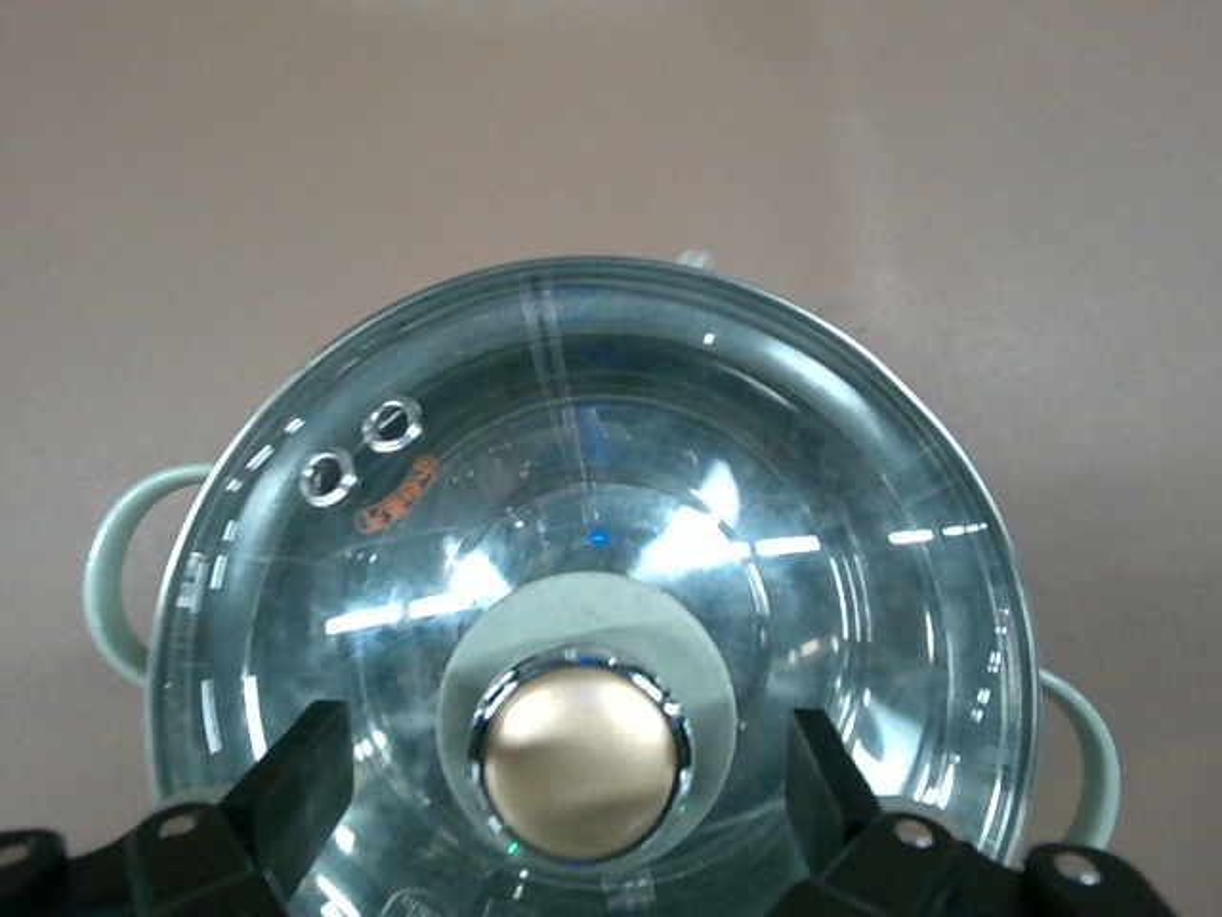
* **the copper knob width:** 3.6 cm
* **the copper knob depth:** 13.8 cm
